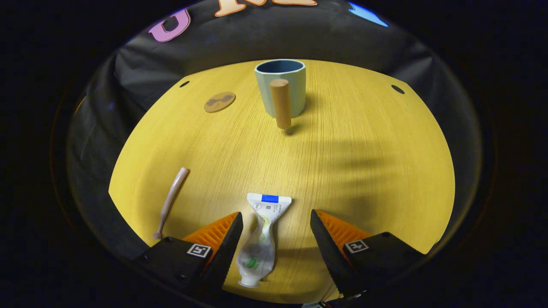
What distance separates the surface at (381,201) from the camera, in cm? The depth is 15.0 cm.
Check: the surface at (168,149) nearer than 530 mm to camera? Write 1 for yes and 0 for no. 1
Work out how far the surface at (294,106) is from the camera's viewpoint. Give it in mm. It's about 222 mm away.
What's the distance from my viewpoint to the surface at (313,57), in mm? 384 mm or so.
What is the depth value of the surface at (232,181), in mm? Roughly 202 mm from the viewpoint.
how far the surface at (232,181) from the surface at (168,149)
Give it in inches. Estimated: 8.4 in.
